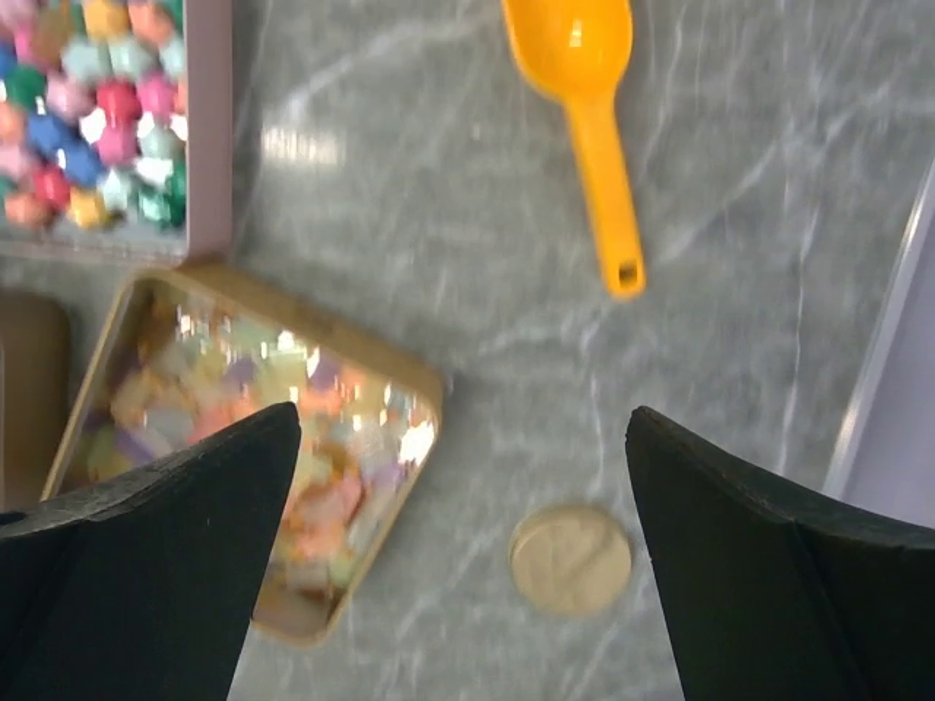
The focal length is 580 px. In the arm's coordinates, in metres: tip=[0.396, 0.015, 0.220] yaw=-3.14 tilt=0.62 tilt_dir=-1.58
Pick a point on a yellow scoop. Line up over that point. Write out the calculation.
Yellow scoop: at (573, 44)
Going straight down, the gripper lands at: (471, 292)
Gap right in the picture ≈ 0.053 m
Gap up in the picture ≈ 0.133 m
Picture right, in the arm's axes = (cos(yaw), sin(yaw)) = (cos(-3.14), sin(-3.14)) = (-1.000, -0.002)
Picture up, in the arm's axes = (-sin(yaw), cos(yaw)) = (0.002, -1.000)
Move = gap right × picture right + gap up × picture up = 0.053 × (-1.000, -0.002) + 0.133 × (0.002, -1.000) = (-0.053, -0.133) m
Target = tip + move = (0.396, 0.015) + (-0.053, -0.133) = (0.343, -0.118) m
Distance to move = √((-0.053)² + (-0.133)²) = 0.143 m
Lined up already (within 0.02 m)? 0.143 ≥ 0.02, so no
